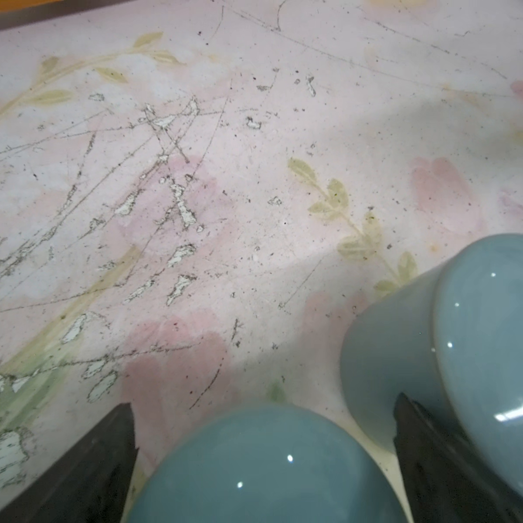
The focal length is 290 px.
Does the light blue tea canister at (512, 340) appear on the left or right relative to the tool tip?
Right
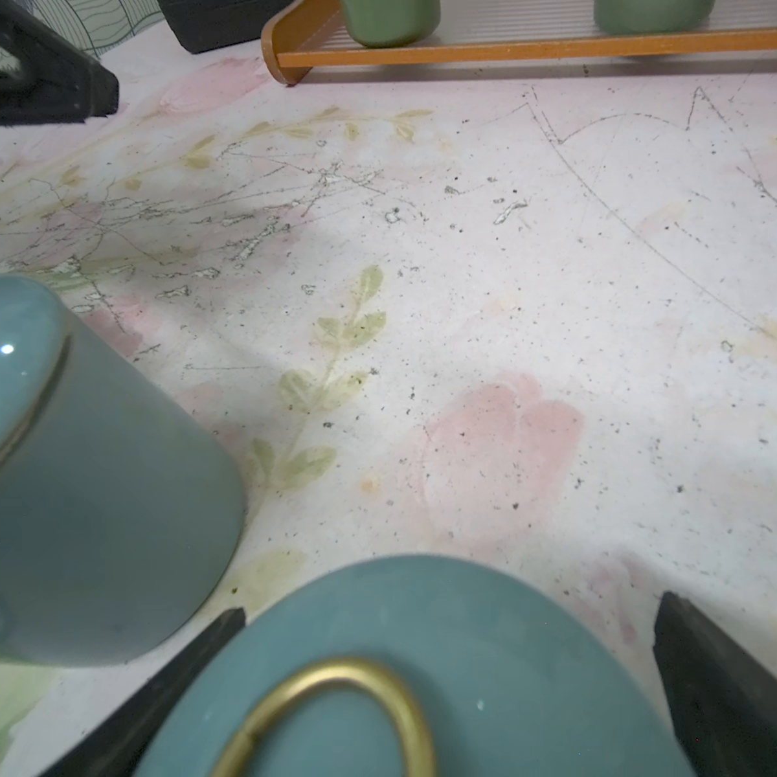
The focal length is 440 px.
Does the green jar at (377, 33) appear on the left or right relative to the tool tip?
Left
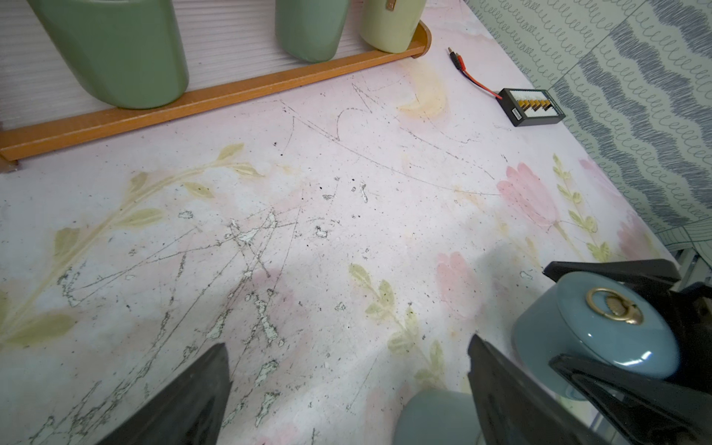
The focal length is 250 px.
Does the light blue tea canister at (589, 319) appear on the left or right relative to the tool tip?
Right
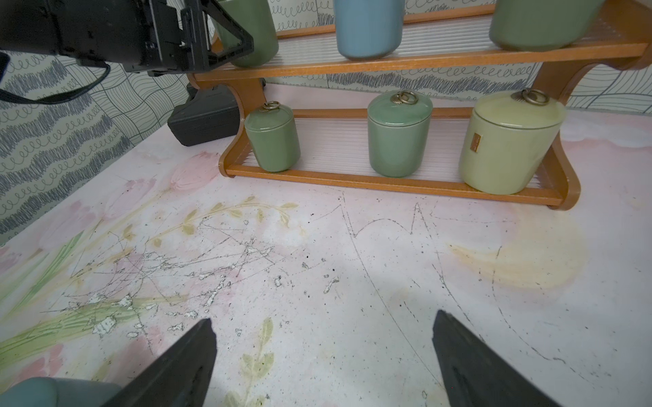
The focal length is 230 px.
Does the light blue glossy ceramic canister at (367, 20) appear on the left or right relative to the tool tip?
Right
